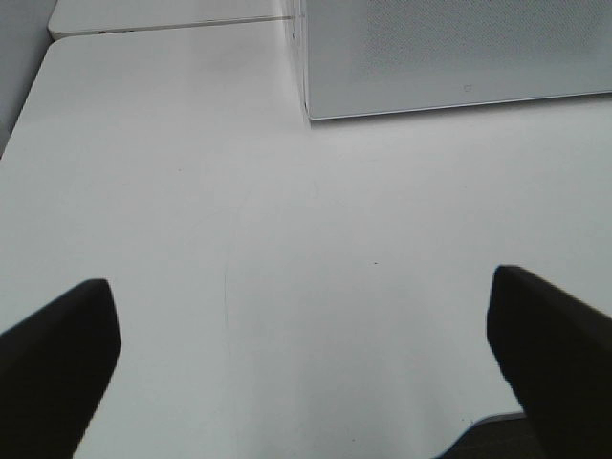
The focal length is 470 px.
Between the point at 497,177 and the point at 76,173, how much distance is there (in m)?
0.453

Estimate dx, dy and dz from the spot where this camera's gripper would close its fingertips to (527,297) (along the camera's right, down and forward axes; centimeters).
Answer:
(4.9, -1.2, -1.6)

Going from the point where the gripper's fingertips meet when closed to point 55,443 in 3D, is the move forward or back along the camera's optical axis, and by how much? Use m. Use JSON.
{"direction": "back", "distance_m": 0.028}

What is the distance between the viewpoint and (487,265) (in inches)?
16.66

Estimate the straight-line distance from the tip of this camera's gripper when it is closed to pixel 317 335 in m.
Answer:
0.277

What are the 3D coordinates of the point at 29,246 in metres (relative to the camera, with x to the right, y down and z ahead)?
(-0.266, 0.037, 0.462)

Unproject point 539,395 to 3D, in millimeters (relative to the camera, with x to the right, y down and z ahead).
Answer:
(51, 40, 103)

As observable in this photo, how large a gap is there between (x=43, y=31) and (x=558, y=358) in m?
0.828

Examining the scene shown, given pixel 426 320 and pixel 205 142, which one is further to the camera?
pixel 205 142

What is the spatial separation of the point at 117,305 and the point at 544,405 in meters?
0.382

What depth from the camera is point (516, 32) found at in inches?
18.87

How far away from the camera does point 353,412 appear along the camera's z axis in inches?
13.68

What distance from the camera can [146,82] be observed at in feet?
2.086

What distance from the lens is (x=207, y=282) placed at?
42.5 cm

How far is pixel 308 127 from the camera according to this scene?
559 millimetres

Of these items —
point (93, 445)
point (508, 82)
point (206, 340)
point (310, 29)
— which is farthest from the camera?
point (508, 82)

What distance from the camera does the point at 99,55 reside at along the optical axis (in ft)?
2.244

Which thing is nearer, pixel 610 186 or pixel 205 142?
pixel 610 186

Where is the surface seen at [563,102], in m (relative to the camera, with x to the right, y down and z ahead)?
(0.306, -0.125, 0.562)

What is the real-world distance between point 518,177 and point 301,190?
224mm

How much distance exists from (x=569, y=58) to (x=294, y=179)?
1.055 ft

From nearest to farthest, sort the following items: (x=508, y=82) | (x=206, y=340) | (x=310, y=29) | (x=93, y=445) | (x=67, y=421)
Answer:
(x=67, y=421), (x=93, y=445), (x=206, y=340), (x=310, y=29), (x=508, y=82)

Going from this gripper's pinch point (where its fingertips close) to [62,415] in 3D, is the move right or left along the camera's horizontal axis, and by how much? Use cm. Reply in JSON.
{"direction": "left", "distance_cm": 4.8}

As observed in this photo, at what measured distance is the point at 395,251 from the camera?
43.8cm

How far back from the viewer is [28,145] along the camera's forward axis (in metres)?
0.561

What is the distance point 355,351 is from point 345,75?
0.279 metres

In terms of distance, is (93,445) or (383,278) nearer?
(93,445)
